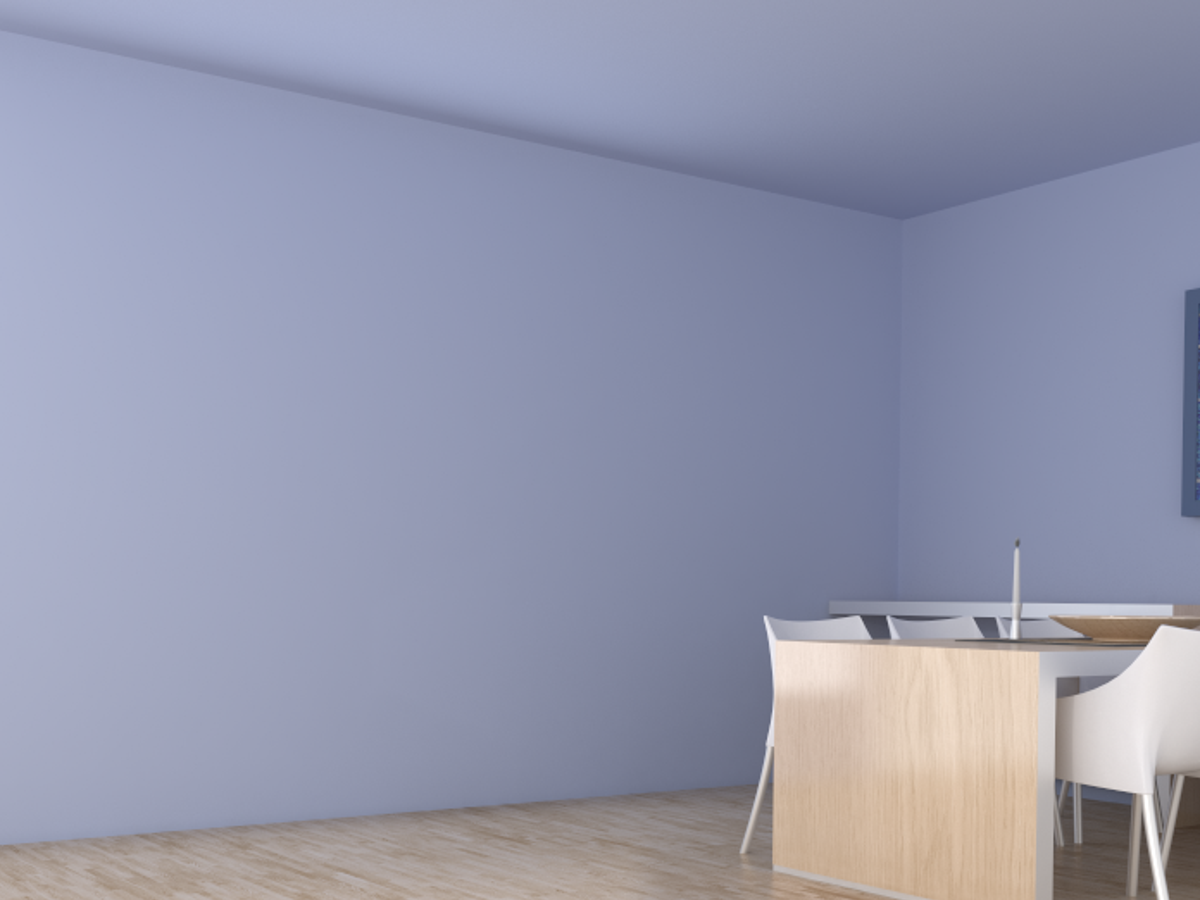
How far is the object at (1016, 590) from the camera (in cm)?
519.6
